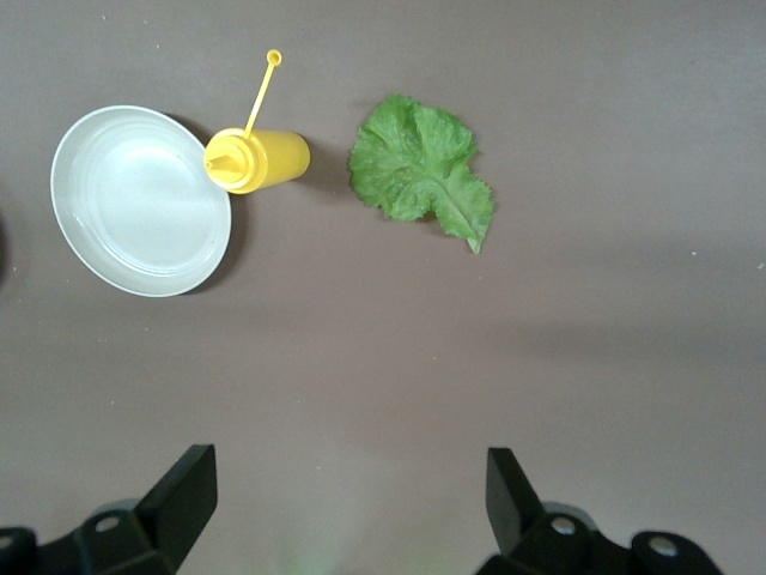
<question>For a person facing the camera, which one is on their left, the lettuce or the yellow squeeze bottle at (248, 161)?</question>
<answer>the lettuce</answer>
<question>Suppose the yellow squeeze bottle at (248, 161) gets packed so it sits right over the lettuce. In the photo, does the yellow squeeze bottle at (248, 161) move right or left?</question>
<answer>right</answer>
